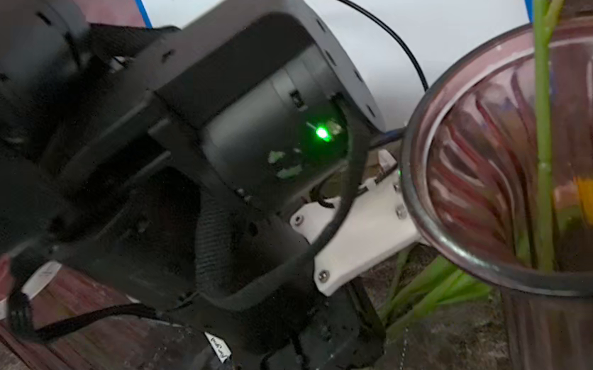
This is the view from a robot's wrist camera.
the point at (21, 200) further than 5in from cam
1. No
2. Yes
2
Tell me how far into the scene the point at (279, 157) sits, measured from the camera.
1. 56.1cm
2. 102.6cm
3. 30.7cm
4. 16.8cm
4
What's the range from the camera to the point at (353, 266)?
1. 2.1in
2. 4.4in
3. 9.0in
3
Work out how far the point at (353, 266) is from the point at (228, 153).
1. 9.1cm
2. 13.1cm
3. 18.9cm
1
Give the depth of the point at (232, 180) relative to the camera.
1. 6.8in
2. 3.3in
1
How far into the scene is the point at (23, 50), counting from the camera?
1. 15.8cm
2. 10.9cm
1
